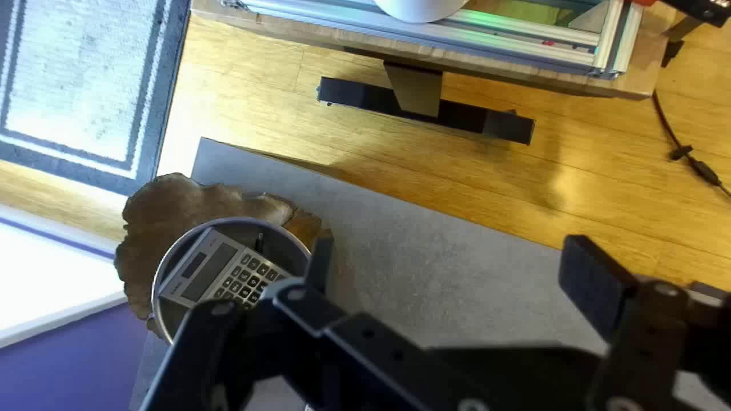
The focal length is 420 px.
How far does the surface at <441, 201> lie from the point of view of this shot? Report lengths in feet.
approx. 4.3 ft
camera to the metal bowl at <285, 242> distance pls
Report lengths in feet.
approx. 1.7 ft
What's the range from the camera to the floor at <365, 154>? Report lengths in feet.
approx. 4.4 ft
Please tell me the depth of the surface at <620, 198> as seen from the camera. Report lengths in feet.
approx. 4.0 ft
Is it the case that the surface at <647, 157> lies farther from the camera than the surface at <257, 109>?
no
